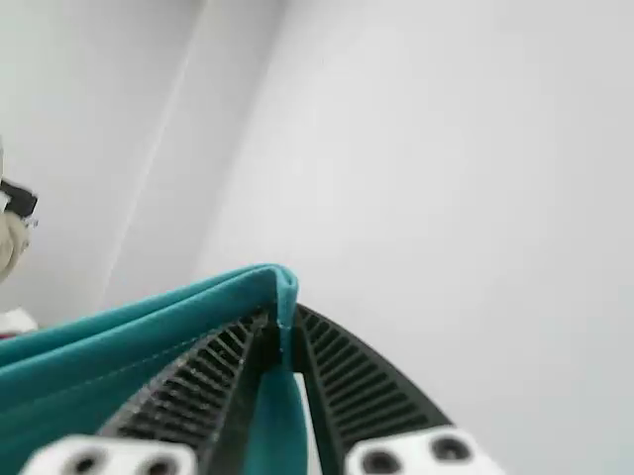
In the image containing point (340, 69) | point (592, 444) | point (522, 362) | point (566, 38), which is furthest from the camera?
point (340, 69)

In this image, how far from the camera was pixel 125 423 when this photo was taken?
0.267 feet

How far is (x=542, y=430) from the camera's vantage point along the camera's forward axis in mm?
395

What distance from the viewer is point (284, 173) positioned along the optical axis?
799 mm

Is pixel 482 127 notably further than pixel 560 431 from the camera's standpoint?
Yes

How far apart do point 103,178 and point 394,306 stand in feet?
2.39

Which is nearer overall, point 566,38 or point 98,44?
point 566,38

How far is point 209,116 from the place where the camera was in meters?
0.96

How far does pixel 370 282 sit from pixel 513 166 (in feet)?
0.72

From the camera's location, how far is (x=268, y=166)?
2.769 feet

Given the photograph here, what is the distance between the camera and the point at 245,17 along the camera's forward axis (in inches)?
38.06

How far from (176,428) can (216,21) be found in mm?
1012

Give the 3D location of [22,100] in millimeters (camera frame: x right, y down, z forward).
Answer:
(-588, -266, 916)

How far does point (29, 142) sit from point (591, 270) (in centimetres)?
100.5

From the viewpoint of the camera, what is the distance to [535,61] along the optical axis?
498 mm

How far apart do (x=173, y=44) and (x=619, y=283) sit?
0.95 meters

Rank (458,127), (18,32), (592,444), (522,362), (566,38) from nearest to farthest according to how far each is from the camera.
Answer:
(592,444) < (522,362) < (566,38) < (458,127) < (18,32)

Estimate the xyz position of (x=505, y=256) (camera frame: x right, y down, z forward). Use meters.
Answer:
(0.199, 0.026, 0.462)

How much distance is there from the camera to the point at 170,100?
3.105ft

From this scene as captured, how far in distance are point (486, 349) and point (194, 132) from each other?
28.96 inches

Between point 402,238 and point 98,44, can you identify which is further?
point 98,44

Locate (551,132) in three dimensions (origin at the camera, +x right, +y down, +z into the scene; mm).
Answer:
(245, -102, 463)

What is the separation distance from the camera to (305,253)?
0.70m
